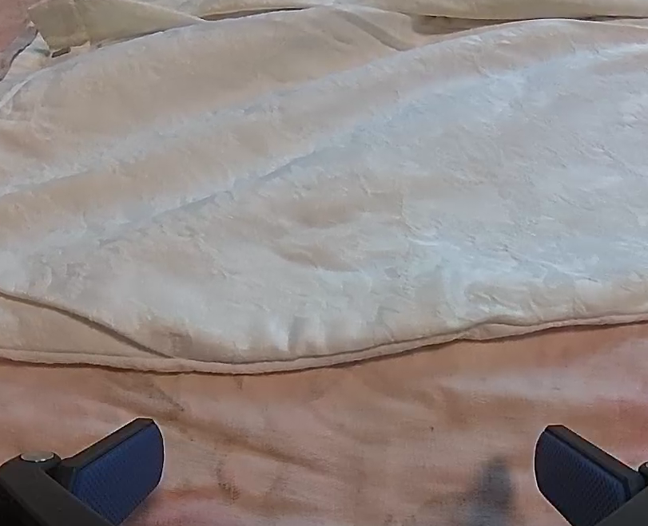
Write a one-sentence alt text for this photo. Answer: A cream-white cloth lies spread over a pinkish fabric surface, with two dark gripper fingers at the bottom corners.
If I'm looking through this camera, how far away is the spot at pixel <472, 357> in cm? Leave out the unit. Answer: 18.6
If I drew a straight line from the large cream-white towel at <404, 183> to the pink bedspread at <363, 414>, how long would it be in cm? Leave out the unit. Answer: 9.3
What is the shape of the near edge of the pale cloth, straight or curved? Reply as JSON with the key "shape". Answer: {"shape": "curved"}
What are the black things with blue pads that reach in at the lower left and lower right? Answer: Gripper fingers
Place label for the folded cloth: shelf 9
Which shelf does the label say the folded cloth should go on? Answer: Shelf 9
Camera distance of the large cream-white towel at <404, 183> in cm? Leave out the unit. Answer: 22.7
